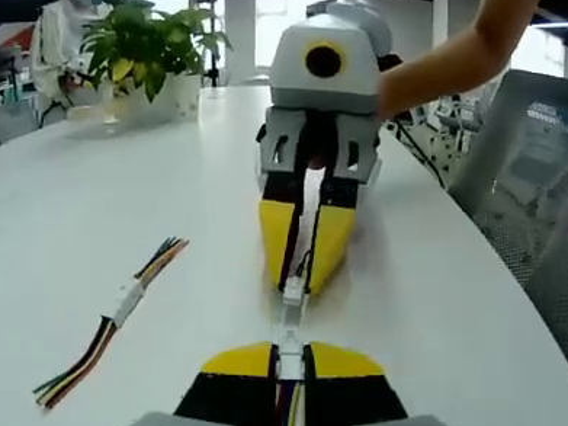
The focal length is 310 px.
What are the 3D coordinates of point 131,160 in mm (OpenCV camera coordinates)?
(-240, -79, 434)

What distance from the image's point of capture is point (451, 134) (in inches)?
125.73

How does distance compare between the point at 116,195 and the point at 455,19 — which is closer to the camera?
the point at 116,195

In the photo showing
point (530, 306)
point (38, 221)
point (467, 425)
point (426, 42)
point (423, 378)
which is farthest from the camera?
point (426, 42)

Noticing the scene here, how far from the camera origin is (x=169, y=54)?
59.5 cm

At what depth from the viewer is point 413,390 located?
4.66 inches

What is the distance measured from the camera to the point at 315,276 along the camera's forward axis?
15.8 centimetres

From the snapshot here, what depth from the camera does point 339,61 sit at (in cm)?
17.8

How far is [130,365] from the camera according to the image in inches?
5.09

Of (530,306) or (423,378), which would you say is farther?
(530,306)

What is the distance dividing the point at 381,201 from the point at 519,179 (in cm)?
14.6

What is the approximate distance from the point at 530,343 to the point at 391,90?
26.3 centimetres

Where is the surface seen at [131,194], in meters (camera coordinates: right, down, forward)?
(-0.174, -0.020, 0.319)

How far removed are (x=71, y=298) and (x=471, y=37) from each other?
0.475m

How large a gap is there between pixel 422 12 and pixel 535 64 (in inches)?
85.90

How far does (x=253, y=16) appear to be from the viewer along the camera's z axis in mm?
4567

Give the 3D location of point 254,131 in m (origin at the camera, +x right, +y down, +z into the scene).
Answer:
(-0.057, -0.157, 0.581)

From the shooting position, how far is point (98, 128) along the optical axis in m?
0.717

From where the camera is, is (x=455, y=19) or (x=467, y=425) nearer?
(x=467, y=425)

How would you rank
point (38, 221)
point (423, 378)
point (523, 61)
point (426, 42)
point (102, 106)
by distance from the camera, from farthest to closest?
1. point (426, 42)
2. point (523, 61)
3. point (102, 106)
4. point (38, 221)
5. point (423, 378)

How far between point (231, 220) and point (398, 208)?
0.525ft

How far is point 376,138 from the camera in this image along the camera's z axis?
212mm

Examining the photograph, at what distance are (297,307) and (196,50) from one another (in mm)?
686
